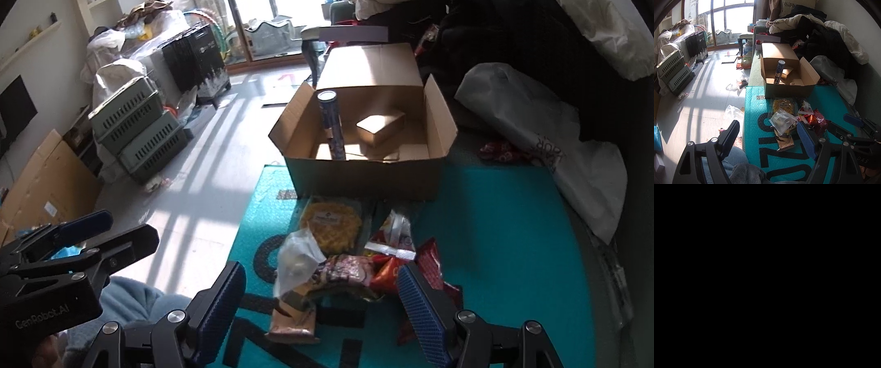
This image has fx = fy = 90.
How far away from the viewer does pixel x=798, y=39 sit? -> 0.61m.
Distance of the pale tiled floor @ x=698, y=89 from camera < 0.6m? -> No.
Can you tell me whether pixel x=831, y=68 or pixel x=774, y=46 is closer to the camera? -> Pixel x=831, y=68.
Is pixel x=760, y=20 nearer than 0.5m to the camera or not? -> No.
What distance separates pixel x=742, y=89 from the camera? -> 0.99m.
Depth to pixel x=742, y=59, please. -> 1.40m.
